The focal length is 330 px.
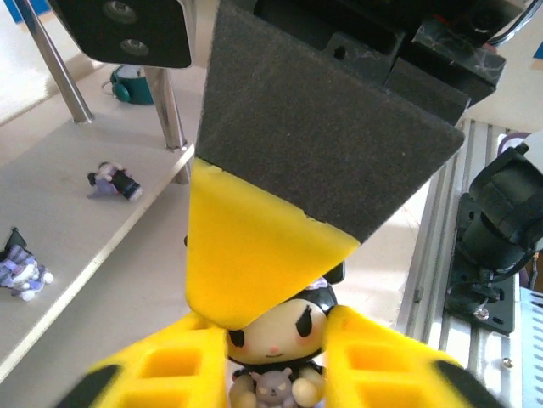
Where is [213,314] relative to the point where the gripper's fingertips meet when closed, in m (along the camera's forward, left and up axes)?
(-0.012, 0.016, 0.008)

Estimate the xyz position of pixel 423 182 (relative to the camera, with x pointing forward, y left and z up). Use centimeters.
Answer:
(6.4, -2.9, 0.4)

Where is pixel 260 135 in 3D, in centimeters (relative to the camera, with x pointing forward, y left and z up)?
(6.2, 0.2, 1.3)

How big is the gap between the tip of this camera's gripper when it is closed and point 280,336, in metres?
0.007

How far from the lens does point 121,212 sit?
14.81 inches

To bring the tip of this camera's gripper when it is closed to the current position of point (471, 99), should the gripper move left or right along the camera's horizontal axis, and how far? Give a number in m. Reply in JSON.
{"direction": "right", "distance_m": 0.046}

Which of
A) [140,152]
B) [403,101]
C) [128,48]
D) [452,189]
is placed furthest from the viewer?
[452,189]

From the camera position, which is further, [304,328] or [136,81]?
[136,81]

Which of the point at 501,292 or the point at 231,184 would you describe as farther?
the point at 501,292

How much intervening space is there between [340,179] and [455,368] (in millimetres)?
41

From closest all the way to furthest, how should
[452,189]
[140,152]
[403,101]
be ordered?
[403,101]
[140,152]
[452,189]

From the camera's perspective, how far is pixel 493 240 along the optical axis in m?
0.367

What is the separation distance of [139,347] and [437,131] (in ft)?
0.244

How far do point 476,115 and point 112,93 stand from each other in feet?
2.285

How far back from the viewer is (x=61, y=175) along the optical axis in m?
0.413

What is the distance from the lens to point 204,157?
0.208 ft

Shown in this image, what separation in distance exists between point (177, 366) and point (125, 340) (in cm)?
32.2

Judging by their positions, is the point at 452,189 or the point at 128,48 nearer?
the point at 128,48

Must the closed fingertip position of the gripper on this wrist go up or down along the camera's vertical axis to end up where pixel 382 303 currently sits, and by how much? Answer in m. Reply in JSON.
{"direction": "down", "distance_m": 0.079}

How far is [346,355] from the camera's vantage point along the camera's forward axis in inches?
2.65

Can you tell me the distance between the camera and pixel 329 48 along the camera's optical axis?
0.220 feet

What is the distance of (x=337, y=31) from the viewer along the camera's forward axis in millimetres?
68

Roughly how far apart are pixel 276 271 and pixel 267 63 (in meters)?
0.040

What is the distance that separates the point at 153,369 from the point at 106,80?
29.71 inches

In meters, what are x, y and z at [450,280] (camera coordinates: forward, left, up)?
(0.392, -0.212, -0.091)

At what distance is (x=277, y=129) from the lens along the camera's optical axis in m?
0.062

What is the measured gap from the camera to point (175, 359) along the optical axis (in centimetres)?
7.2
